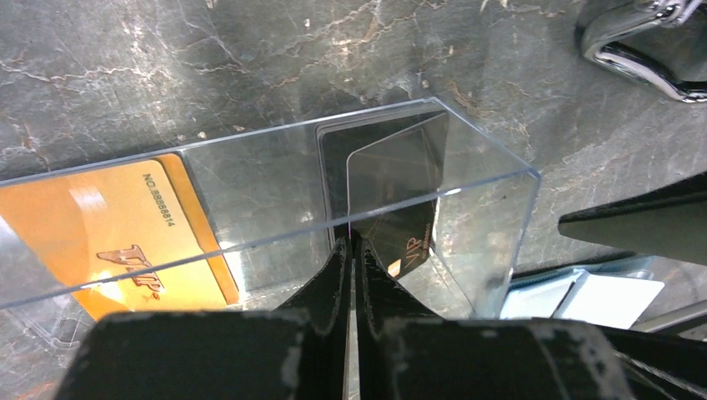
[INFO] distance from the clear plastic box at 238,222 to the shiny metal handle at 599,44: 16.8 centimetres
